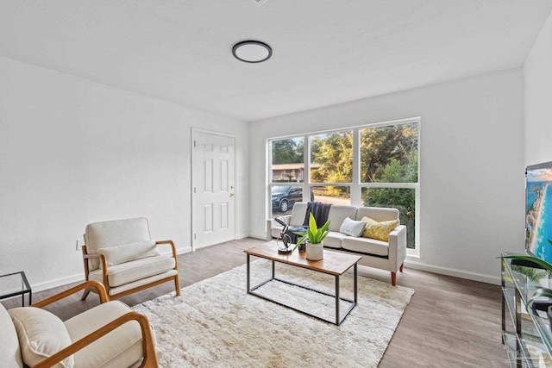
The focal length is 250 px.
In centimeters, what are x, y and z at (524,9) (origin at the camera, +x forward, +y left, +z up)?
(183, -183, 129)

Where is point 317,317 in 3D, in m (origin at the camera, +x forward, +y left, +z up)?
(2.19, -0.37, -1.18)

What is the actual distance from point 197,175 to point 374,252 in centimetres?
307

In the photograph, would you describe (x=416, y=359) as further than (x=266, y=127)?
No

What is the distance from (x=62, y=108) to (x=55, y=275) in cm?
195

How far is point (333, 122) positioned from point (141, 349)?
3.86 meters

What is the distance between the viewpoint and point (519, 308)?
151cm

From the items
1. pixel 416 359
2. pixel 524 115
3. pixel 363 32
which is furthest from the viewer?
pixel 524 115

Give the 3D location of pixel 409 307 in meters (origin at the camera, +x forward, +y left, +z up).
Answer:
(2.40, -1.29, -1.19)

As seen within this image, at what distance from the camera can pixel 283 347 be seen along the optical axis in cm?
181

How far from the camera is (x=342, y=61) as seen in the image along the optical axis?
2.62 metres

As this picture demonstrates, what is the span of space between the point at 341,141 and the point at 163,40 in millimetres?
2951

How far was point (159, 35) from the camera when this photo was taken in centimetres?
216

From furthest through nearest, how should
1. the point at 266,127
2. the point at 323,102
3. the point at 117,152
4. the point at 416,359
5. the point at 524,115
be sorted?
the point at 266,127 → the point at 323,102 → the point at 117,152 → the point at 524,115 → the point at 416,359

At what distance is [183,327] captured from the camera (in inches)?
80.7

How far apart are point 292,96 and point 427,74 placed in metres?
1.72

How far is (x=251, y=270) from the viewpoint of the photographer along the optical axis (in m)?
3.31

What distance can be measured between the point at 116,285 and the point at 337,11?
2.88m

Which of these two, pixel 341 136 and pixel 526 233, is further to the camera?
pixel 341 136

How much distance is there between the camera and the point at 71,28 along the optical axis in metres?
2.06

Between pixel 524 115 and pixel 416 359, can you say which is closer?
pixel 416 359

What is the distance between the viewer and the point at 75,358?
115 centimetres

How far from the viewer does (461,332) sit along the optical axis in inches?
78.7
